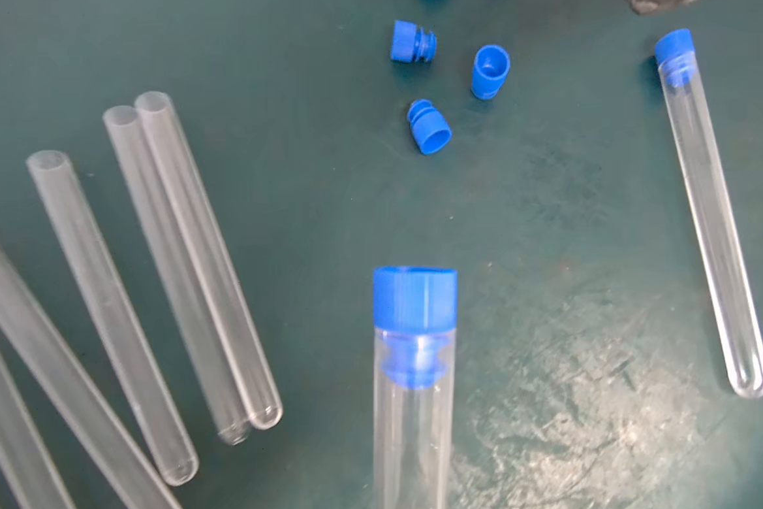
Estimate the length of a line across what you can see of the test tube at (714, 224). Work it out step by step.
Physical size ≈ 16.2 cm
Opposite edges: (670, 33), (754, 397)
Size in the image = sqrt((754 - 670)^2 + (397 - 33)^2) = 374 px
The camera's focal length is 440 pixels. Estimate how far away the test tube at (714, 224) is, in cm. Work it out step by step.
Distance = focal length * physical size / size in the image = 440 * 16.2 / 374 = 19.1 cm
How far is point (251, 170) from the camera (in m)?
0.204
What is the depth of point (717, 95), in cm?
21.4
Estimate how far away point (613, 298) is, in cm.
20.2
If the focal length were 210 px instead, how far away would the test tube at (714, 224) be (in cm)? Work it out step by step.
Distance = focal length * physical size / size in the image = 210 * 16.2 / 374 = 9.1 cm
